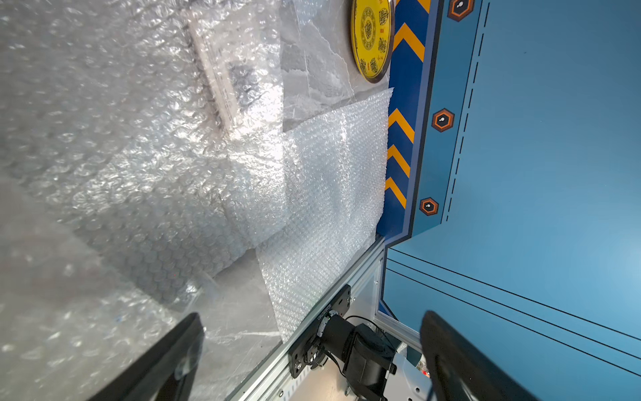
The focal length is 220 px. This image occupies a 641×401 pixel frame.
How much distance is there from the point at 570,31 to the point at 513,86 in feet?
0.289

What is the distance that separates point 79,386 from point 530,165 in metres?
0.672

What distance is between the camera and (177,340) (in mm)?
75

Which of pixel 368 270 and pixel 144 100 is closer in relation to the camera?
pixel 144 100

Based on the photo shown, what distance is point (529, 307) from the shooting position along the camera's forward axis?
0.496 m

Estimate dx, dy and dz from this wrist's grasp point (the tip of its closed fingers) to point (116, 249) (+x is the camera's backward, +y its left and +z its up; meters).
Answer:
(-0.073, 0.148, 0.014)

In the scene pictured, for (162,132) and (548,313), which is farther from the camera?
(548,313)

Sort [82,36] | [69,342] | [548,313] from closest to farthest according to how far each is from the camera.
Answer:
[82,36] → [69,342] → [548,313]

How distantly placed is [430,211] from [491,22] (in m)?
0.369

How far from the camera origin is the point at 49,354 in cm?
15.2

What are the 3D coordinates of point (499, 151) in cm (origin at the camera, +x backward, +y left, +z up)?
(-44.8, -37.4, 8.5)

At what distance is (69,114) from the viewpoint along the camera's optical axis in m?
0.137

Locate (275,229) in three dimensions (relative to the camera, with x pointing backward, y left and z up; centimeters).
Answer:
(-29.1, 5.0, -3.9)

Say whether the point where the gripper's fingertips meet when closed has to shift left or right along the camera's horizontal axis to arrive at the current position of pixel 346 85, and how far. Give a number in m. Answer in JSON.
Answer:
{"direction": "right", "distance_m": 0.053}

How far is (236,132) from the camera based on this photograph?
0.699 feet

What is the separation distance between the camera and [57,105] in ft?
0.436

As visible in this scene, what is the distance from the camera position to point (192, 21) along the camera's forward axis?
0.540 ft

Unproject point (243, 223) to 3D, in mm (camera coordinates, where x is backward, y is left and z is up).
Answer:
(-252, 79, -27)

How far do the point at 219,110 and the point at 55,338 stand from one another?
192mm

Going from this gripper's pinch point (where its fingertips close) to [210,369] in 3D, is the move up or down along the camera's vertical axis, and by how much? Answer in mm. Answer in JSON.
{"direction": "down", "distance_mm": 139}

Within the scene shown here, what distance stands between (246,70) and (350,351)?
17.40 inches

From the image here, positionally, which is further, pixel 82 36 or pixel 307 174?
pixel 307 174

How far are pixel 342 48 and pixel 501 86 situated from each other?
0.323m

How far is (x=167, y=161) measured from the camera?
183mm

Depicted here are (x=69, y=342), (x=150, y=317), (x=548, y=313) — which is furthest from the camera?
(x=548, y=313)

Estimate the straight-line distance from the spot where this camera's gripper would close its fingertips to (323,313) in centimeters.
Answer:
39.5

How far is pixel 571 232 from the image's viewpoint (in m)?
0.417
